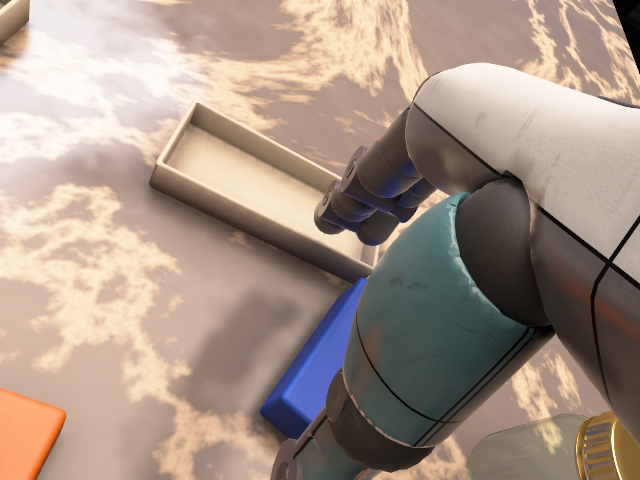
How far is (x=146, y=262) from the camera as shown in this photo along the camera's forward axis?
259 millimetres

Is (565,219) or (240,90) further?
(240,90)

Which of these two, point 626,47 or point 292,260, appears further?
point 626,47

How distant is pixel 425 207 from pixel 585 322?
1.046 feet

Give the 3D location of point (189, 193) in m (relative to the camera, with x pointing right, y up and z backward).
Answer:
(-0.073, 0.026, -0.279)

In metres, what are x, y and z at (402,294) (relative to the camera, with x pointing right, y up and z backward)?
(0.017, -0.011, -0.103)

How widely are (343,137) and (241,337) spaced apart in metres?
0.189

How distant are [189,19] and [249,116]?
9.3 cm

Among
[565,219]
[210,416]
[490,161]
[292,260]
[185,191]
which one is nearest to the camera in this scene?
[565,219]

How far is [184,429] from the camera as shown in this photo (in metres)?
0.228

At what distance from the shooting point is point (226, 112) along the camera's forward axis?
0.341 m

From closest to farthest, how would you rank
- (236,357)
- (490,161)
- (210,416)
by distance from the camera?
(490,161) → (210,416) → (236,357)

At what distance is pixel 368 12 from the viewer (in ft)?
1.658

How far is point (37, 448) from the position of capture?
17.4 centimetres

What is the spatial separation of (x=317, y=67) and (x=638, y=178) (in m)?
0.371

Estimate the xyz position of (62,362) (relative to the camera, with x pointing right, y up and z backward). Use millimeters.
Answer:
(-112, -53, -218)

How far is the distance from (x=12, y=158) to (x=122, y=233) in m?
0.065

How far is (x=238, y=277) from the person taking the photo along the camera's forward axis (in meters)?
0.281

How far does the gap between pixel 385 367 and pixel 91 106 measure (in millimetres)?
257

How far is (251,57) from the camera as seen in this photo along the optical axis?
0.383 m

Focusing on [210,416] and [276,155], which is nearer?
[210,416]

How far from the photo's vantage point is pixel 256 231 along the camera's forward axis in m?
0.294

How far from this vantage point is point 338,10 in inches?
18.88
